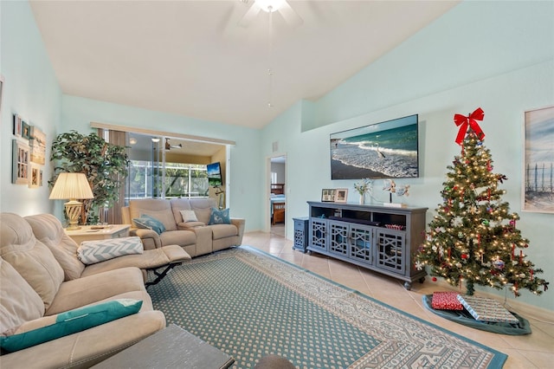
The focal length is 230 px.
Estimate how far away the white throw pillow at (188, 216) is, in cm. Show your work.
Opposite edges: (180, 211), (198, 221)
True span ≈ 37.7 cm
Span in the image = √((198 - 180)² + (221 - 211)²) = 21 px
Depth = focal length × true span / span in the image = 230 × 37.7 / 21 = 412.9 cm
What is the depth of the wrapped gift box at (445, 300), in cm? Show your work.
Opposite edges: (431, 303), (462, 305)
True span ≈ 31.5 cm
Span in the image = √((462 - 431)² + (305 - 303)²) = 31 px
Depth = focal length × true span / span in the image = 230 × 31.5 / 31 = 233.7 cm
